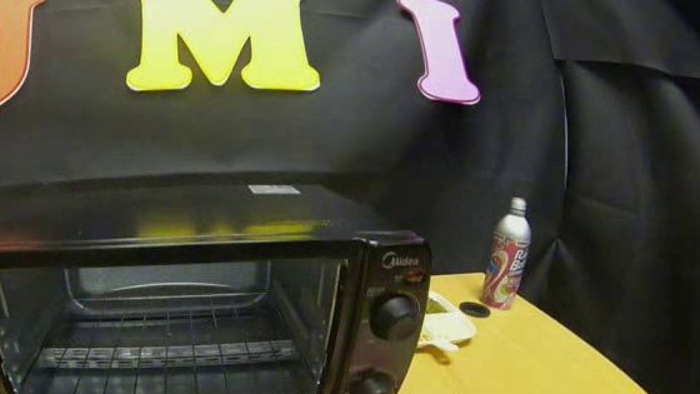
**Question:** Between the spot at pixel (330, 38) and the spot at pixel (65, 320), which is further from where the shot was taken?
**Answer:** the spot at pixel (330, 38)

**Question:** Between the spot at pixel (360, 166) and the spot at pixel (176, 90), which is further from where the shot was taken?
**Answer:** the spot at pixel (360, 166)

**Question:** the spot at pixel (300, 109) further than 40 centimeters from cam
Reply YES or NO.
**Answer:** YES

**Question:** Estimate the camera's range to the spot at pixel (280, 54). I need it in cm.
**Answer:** ~63.8 centimeters

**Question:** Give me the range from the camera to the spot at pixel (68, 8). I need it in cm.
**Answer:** ~48.3 centimeters

